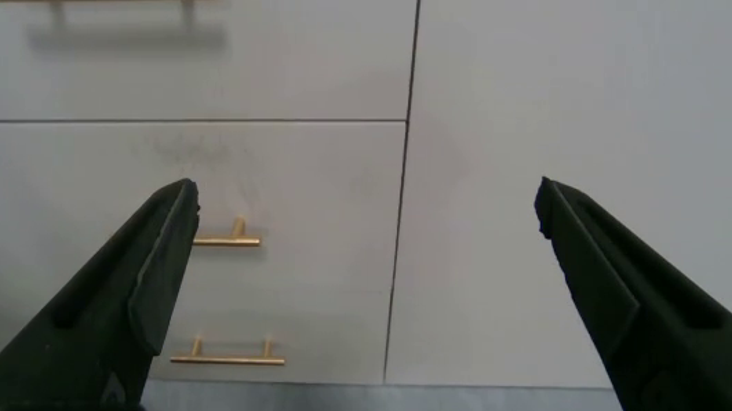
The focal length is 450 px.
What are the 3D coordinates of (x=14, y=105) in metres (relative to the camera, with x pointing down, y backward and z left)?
(-0.082, -0.348, 0.286)

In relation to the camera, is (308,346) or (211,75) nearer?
(211,75)

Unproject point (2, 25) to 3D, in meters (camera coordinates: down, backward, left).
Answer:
(-0.129, -0.304, 0.259)

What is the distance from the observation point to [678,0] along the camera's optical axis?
0.320m

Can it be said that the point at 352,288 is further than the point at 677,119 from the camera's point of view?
Yes

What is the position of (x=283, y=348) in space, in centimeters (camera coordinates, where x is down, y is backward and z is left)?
(19.8, -62.2, 11.5)

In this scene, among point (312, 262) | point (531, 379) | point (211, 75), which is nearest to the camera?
point (211, 75)

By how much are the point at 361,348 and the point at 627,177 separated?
1.269 ft

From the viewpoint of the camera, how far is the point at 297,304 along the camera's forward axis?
55.3 cm

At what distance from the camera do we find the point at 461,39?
0.333 meters

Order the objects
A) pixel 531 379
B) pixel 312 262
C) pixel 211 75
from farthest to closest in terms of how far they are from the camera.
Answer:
pixel 531 379
pixel 312 262
pixel 211 75

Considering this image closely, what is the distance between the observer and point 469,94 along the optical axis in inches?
14.37

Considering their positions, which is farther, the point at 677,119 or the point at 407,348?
the point at 407,348

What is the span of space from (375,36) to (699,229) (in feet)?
1.310

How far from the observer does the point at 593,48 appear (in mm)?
343

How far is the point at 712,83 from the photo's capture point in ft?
1.205

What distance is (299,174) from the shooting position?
0.413 meters

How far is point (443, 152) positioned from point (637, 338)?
31.9cm

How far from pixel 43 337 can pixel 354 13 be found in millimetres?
293

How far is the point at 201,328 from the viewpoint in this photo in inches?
23.14

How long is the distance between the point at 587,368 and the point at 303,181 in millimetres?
544

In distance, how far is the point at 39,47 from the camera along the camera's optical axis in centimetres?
31.6

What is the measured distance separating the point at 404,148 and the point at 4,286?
0.508 metres
